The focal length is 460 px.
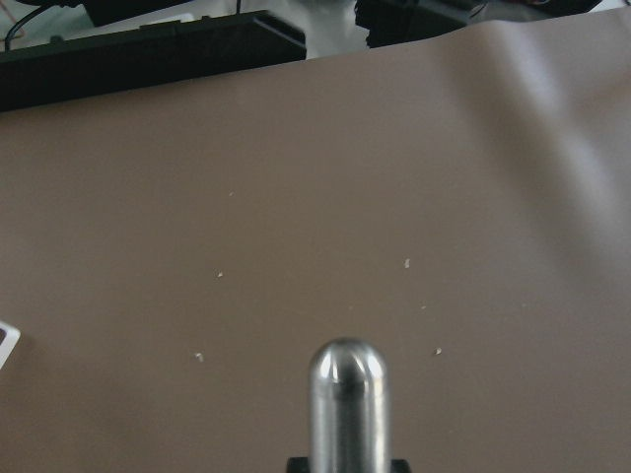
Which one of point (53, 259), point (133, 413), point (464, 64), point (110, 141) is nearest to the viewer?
point (133, 413)

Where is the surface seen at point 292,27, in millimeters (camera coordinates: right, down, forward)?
(-20, -180, 388)

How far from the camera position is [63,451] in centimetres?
30.5

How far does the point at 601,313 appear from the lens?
0.339m

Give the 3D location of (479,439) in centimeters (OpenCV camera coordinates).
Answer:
(11.2, 13.8, 31.4)

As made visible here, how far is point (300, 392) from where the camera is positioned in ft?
1.046

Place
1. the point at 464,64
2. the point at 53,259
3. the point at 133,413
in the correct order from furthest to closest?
the point at 464,64 → the point at 53,259 → the point at 133,413

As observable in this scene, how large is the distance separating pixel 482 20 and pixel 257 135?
224mm

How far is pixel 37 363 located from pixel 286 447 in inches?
7.17

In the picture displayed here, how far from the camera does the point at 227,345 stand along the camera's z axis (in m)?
0.325

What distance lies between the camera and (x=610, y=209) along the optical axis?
1.180 feet

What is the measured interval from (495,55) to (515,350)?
0.804 feet

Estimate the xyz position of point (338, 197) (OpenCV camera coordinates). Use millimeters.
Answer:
(18, -32, 355)

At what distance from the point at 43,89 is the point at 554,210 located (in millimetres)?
419

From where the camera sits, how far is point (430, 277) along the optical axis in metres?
0.342

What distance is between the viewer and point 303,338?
12.90 inches

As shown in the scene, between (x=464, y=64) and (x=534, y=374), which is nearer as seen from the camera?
(x=534, y=374)

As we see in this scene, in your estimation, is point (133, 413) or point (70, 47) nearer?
point (133, 413)

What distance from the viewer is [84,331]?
324 mm

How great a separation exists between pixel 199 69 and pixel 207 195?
0.111 m

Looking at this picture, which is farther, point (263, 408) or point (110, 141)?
point (110, 141)

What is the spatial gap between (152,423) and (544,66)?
1.369 ft

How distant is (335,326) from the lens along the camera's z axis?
1.084ft
